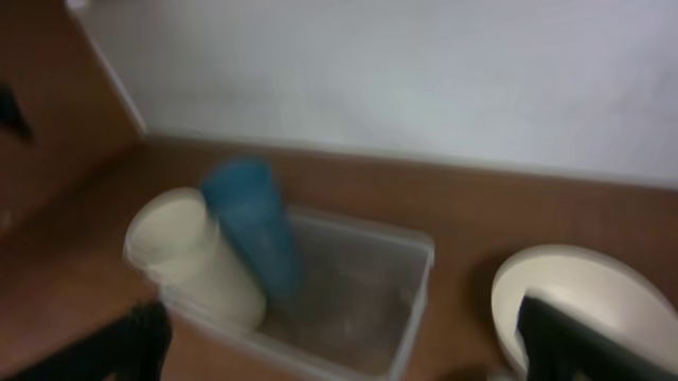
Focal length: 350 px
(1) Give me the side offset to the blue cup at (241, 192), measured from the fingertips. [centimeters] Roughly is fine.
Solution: 11 left
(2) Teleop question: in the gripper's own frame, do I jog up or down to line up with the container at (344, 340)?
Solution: down
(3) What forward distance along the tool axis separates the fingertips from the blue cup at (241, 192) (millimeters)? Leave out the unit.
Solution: 292
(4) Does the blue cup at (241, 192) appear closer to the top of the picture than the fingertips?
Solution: yes
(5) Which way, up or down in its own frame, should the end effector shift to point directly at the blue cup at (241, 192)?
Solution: down
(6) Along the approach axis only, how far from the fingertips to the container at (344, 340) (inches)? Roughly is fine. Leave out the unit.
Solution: 10
